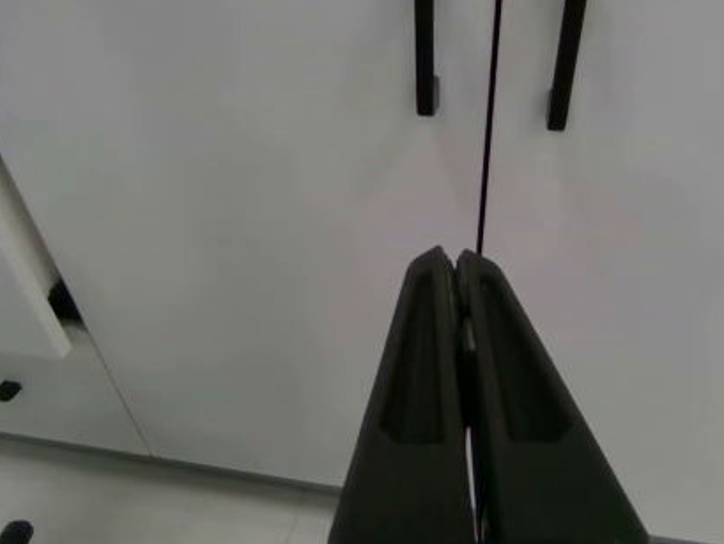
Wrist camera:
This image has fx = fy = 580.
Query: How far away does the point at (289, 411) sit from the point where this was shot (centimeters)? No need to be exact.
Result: 62 centimeters
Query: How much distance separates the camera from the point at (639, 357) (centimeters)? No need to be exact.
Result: 45 centimeters
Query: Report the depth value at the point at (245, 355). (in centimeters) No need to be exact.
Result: 58 centimeters
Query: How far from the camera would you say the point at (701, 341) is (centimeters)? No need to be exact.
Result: 43 centimeters
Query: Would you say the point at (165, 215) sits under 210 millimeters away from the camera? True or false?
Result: false
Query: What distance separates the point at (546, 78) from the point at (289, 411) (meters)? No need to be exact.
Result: 0.43 meters
